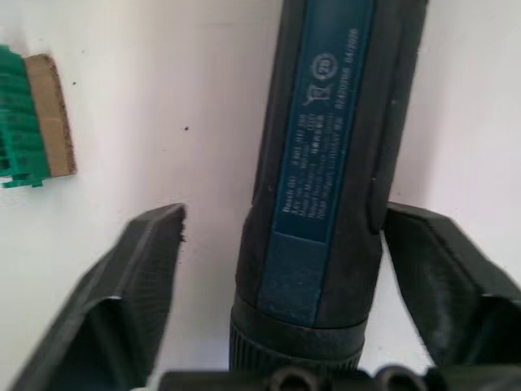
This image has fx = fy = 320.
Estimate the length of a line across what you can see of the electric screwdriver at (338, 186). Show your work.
True span ~ 3.3 cm
Endpoints: (257, 171), (388, 195)
Span in pixels = sqrt((388 - 257)**2 + (195 - 171)**2) = 133 px
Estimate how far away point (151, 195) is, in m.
0.110
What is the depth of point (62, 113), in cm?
10.8
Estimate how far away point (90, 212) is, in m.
0.115
